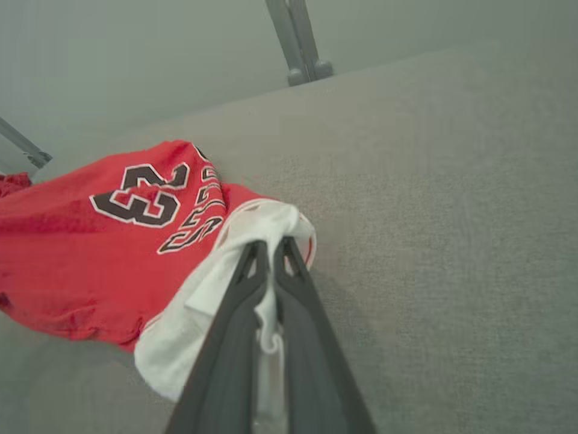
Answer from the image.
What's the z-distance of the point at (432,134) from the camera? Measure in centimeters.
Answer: 29.6 cm.
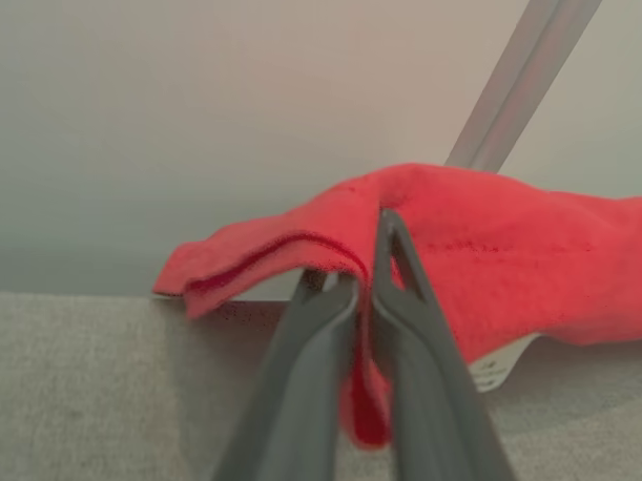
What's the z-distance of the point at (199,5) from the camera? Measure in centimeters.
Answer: 33.2 cm.
